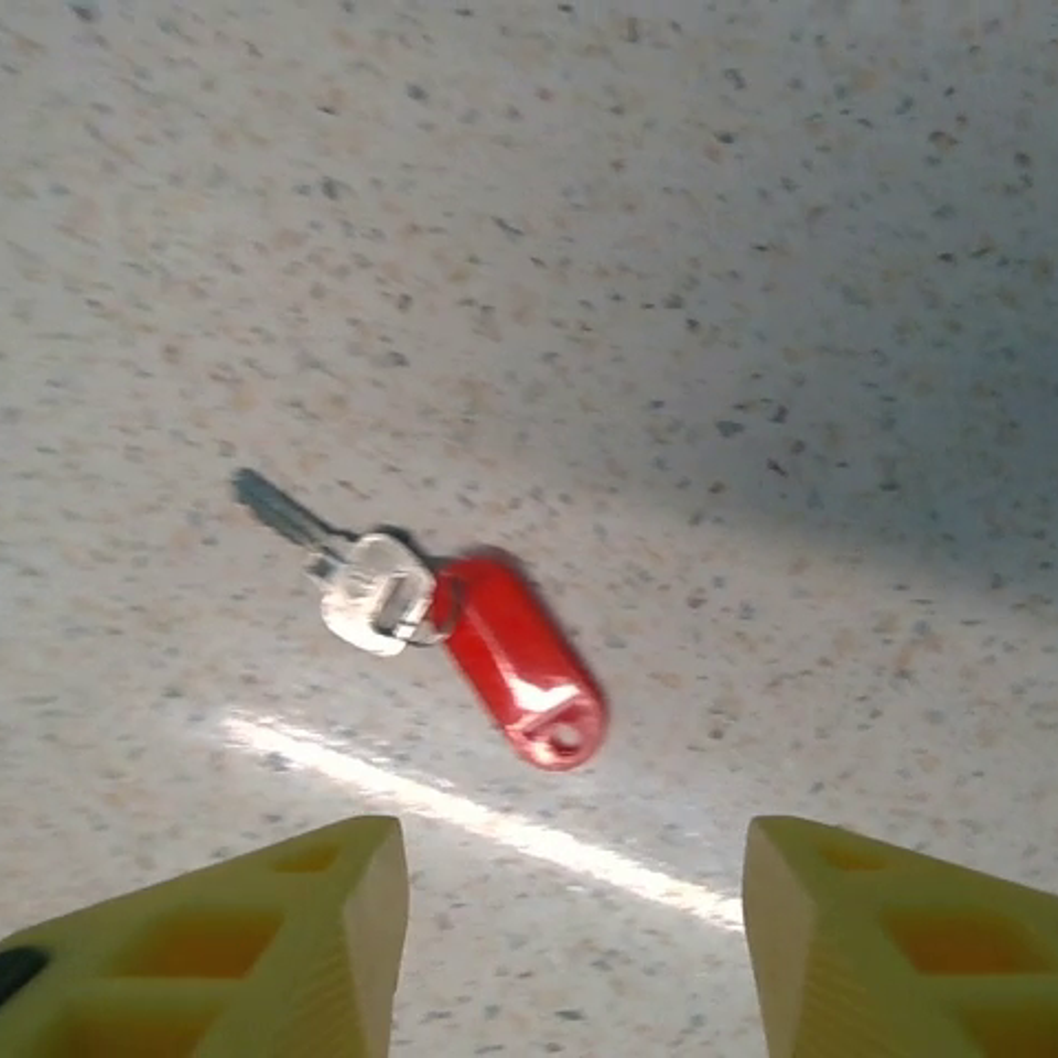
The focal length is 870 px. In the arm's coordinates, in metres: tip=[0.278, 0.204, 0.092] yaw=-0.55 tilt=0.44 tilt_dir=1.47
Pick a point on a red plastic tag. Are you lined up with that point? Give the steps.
Red plastic tag: at (525, 662)
Where the gripper would land: (653, 680)
Gap right in the picture ~ -0.026 m
Gap up in the picture ~ 0.003 m
Picture right, in the arm's axes = (cos(yaw), sin(yaw)) = (cos(-0.55), sin(-0.55)) = (0.853, -0.523)
Picture up, in the arm's axes = (-sin(yaw), cos(yaw)) = (0.523, 0.853)
Move = gap right * picture right + gap up * picture up = -0.026 * (0.853, -0.523) + 0.003 * (0.523, 0.853) = (-0.021, 0.016) m
Target = tip + move = (0.278, 0.204) + (-0.021, 0.016) = (0.257, 0.220) m
Length of the move = sqrt((-0.021)**2 + 0.016**2) = 0.026 m
Lined up (within 0.02 m)? 0.026 >= 0.02, so no
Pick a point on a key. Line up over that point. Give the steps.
Key: at (378, 591)
Where the gripper would land: (653, 680)
Gap right in the picture ~ -0.059 m
Gap up in the picture ~ 0.016 m
Picture right, in the arm's axes = (cos(yaw), sin(yaw)) = (cos(-0.55), sin(-0.55)) = (0.853, -0.523)
Picture up, in the arm's axes = (-sin(yaw), cos(yaw)) = (0.523, 0.853)
Move = gap right * picture right + gap up * picture up = -0.059 * (0.853, -0.523) + 0.016 * (0.523, 0.853) = (-0.042, 0.045) m
Target = tip + move = (0.278, 0.204) + (-0.042, 0.045) = (0.236, 0.249) m
Length of the move = sqrt((-0.042)**2 + 0.045**2) = 0.062 m
Lined up already (within 0.02 m)? 0.062 >= 0.02, so no
